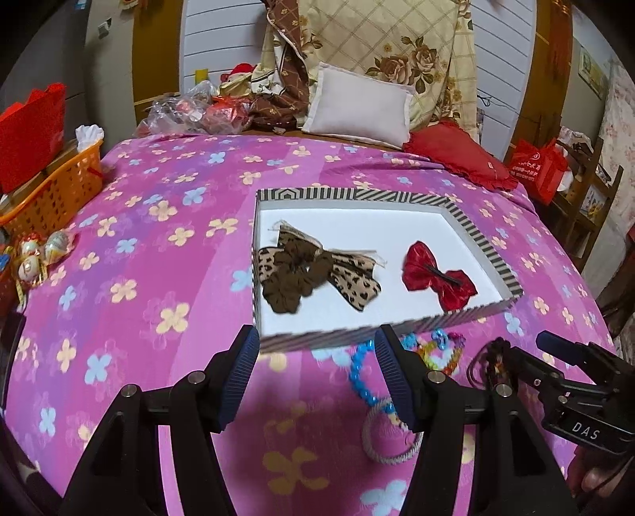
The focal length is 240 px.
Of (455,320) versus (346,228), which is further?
(346,228)

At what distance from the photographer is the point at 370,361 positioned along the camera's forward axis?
0.20 metres

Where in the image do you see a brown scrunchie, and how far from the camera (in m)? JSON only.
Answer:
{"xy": [293, 273], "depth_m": 0.233}

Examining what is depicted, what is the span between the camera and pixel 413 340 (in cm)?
21.1

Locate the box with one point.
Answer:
(472, 222)

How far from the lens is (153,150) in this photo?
52.3cm

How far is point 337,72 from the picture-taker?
2.522ft

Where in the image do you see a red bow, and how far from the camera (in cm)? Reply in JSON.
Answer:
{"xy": [439, 275], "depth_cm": 26.3}

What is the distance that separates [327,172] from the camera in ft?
1.46

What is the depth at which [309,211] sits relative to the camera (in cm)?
35.4

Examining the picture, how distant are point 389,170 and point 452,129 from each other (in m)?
0.47

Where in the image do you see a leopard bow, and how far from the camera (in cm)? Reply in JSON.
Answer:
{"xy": [353, 282], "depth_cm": 24.0}

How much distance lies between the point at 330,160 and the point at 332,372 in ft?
1.47

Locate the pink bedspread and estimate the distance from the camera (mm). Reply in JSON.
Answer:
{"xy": [158, 246], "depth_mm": 276}

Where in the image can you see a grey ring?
(390, 434)

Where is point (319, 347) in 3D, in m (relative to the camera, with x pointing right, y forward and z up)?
(0.001, 0.204, -0.070)

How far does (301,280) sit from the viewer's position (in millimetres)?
232

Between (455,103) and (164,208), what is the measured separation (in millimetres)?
1089

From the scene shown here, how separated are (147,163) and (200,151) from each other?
0.477ft

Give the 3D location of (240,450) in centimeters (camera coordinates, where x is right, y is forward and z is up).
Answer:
(-5.8, 13.7, -13.7)

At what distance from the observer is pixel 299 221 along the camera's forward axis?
1.098 ft

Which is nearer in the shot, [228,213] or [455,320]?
[455,320]

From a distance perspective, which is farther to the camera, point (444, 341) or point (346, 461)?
point (444, 341)
